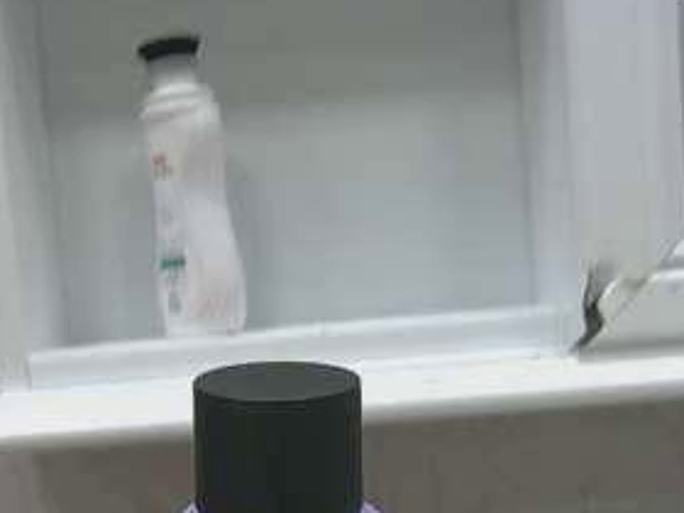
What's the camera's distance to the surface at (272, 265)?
0.562 m
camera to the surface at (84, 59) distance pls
0.558 m
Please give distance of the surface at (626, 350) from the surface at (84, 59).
0.335 m
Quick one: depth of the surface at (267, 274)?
0.562 m
